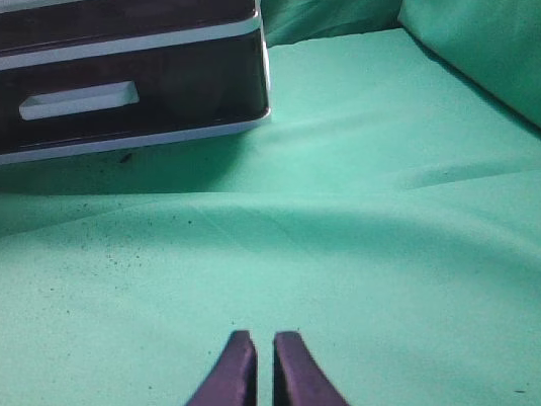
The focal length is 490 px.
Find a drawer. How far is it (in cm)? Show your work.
Location: (30, 111)
Opposite edges: (96, 57), (110, 148)
Span in the image = sqrt((110 - 96)**2 + (148 - 57)**2) = 92 px
Physical span ~ 7.6 cm
Depth = focal length * physical span / span in the image = 490 * 7.6 / 92 = 40.5 cm
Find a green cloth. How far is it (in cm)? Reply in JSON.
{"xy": [398, 223], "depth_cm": 30.0}
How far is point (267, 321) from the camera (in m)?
0.26
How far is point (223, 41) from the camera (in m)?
0.36
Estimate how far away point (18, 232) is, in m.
0.35
